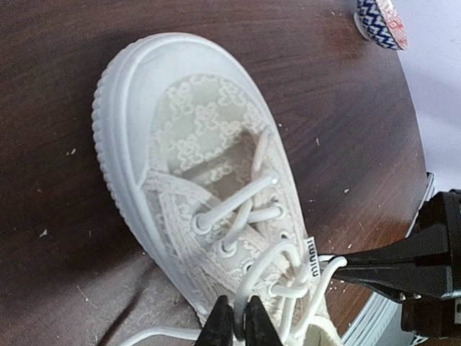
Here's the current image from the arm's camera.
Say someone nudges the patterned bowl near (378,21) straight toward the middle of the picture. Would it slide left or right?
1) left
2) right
1) left

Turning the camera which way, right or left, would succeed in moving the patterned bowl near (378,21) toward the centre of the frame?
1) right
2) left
1) right

